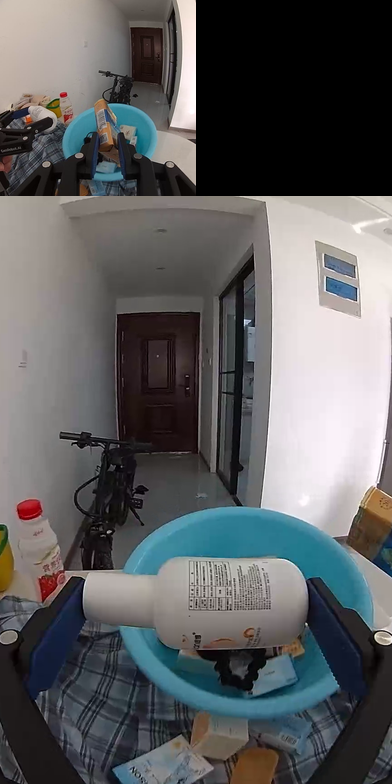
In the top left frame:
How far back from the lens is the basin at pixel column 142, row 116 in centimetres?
35.7

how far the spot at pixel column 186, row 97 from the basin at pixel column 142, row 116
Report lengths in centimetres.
133.0

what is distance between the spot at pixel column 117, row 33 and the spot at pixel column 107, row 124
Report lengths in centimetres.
274.3

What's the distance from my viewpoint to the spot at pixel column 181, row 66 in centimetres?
105.1

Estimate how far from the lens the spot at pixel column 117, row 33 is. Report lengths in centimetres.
230.3

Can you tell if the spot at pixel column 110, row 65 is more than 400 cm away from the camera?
No

